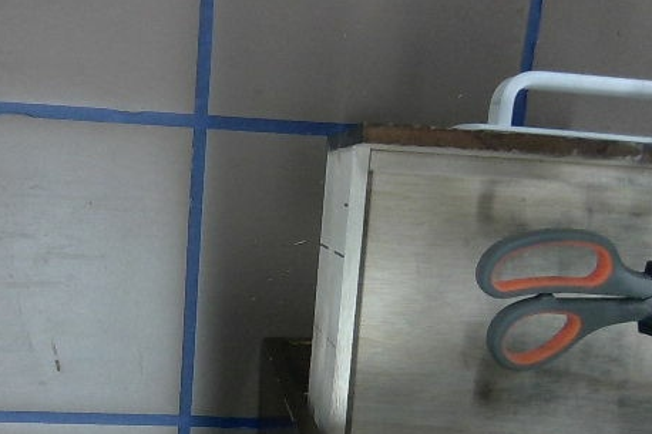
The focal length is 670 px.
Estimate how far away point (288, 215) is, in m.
0.505
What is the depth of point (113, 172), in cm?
49.0
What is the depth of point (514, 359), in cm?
40.0
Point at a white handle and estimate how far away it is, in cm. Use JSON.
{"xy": [551, 81], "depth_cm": 34.8}
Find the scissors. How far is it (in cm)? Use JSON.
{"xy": [634, 295], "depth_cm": 35.4}
